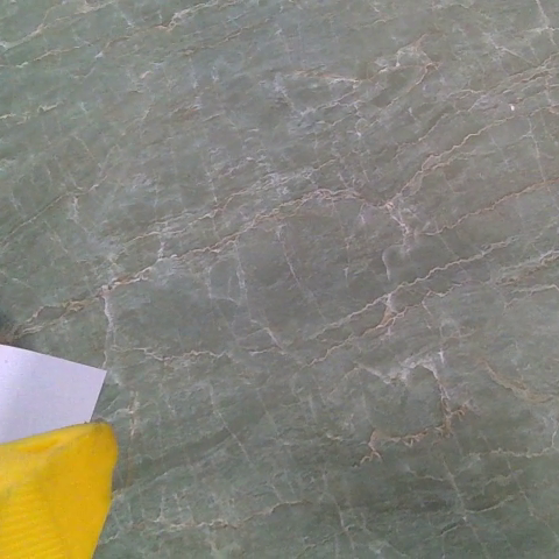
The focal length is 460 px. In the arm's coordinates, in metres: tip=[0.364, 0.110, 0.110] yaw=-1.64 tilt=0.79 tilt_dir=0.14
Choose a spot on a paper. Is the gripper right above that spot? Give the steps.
Paper: pixel (26, 393)
Going straight down, the gripper lands at: (394, 436)
Gap right in the image ~ -0.174 m
Gap up in the image ~ 0.017 m
Image right, in the arm's axes = (cos(yaw), sin(yaw)) = (cos(-1.64), sin(-1.64)) = (-0.069, -0.998)
Image up, in the arm's axes = (-sin(yaw), cos(yaw)) = (0.998, -0.069)
Move = gap right * image right + gap up * image up = -0.174 * (-0.069, -0.998) + 0.017 * (0.998, -0.069) = (0.029, 0.172) m
Target = tip + move = (0.364, 0.110) + (0.029, 0.172) = (0.393, 0.282) m
Distance to move = sqrt(0.029**2 + 0.172**2) = 0.174 m
Lined up (within 0.02 m)? 0.174 >= 0.02, so no
